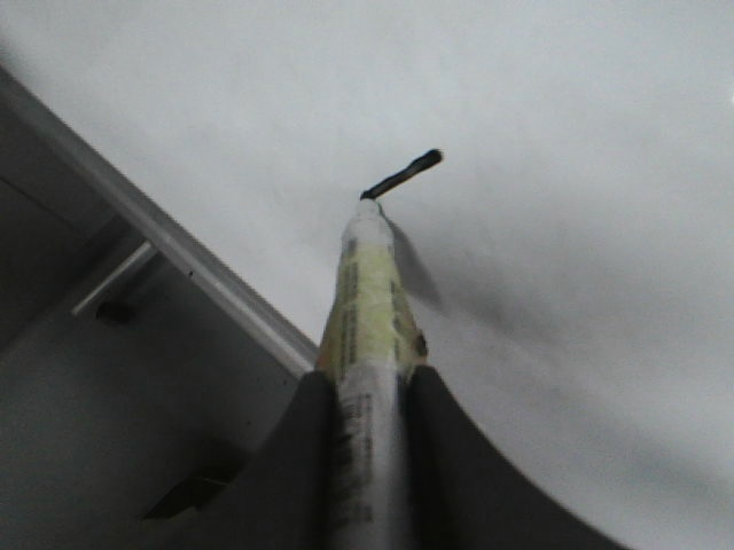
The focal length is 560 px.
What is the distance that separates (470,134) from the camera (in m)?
0.147

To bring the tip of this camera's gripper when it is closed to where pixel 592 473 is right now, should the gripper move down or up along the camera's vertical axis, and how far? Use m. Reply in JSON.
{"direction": "down", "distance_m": 0.027}

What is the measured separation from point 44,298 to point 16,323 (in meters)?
0.076

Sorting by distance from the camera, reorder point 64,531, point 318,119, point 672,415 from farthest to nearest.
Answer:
point 64,531 → point 318,119 → point 672,415

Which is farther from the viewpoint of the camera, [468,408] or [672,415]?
[468,408]

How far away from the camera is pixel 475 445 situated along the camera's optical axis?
0.085 m

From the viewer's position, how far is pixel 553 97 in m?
0.131

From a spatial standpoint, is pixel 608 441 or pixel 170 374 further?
pixel 170 374

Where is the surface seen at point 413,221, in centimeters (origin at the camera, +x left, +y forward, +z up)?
(-1.2, 16.7, 1.2)

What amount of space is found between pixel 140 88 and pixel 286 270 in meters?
0.095

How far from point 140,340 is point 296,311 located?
1067mm

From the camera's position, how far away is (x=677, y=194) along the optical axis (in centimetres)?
12.2

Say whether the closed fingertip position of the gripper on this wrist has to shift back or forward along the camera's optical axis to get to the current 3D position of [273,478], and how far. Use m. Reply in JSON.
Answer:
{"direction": "back", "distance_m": 0.041}

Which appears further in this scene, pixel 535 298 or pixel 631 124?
pixel 535 298

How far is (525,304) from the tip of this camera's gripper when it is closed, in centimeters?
5.9

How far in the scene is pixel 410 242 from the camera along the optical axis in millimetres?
171

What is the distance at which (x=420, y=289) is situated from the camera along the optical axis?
17.4 centimetres

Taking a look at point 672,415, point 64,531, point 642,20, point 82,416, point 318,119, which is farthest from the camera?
point 82,416

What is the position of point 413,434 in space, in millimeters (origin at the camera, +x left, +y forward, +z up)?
(-7, 98, -30)

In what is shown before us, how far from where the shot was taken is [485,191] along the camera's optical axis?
15.0 cm

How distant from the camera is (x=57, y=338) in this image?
1.200 metres

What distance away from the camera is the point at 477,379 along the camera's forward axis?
17.2 centimetres

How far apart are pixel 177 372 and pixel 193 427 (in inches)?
4.61

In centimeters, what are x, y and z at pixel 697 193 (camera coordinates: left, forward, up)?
(-6.9, 12.0, 1.5)

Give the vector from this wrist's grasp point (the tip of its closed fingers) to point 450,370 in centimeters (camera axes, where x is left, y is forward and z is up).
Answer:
(-2.4, 6.0, -0.2)

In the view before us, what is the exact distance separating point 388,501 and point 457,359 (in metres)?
0.091

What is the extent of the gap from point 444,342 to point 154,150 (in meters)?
0.145
